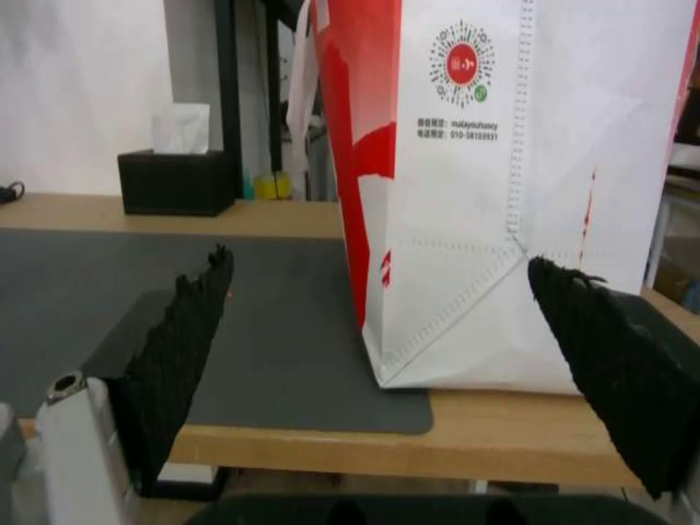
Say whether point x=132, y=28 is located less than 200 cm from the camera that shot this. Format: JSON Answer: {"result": true}
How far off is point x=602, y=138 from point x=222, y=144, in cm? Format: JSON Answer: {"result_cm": 92.4}
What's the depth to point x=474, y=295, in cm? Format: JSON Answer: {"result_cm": 27.6}
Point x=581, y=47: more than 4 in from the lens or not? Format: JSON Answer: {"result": true}
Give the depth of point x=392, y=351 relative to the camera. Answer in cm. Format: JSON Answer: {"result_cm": 29.2}
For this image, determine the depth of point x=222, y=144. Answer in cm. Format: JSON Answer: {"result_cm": 98.0}
